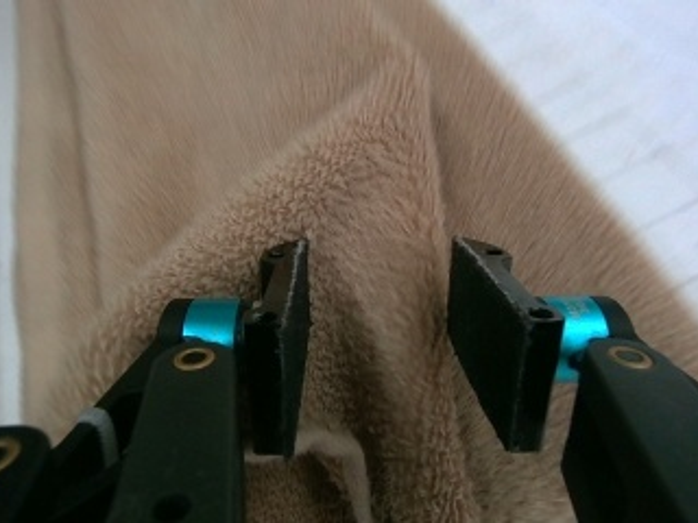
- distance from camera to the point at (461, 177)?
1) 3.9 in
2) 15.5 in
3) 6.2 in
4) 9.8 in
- 3
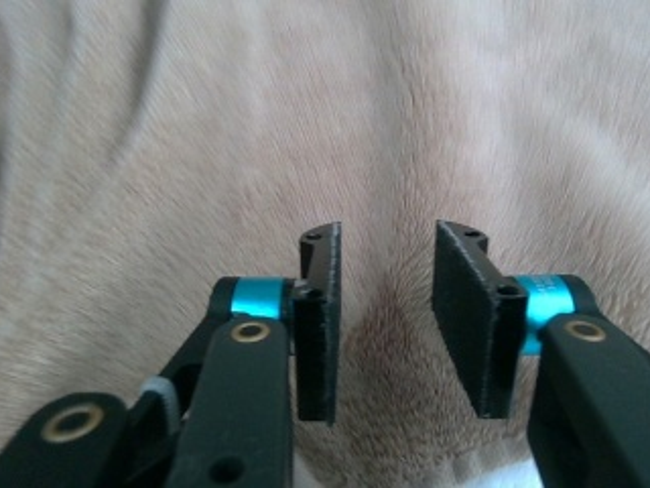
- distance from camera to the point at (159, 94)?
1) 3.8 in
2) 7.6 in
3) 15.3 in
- 2
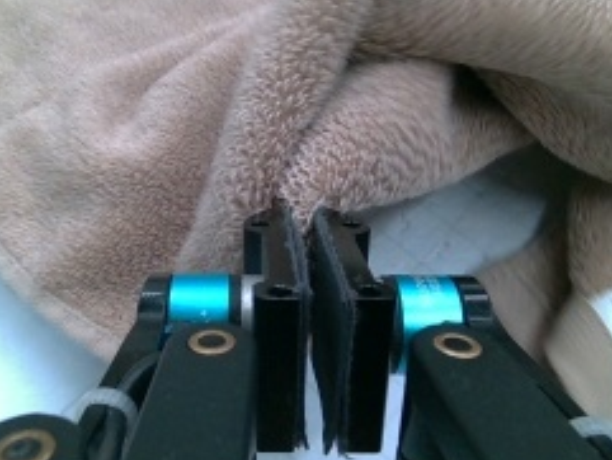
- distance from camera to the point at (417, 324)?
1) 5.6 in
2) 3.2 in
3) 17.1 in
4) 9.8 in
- 2
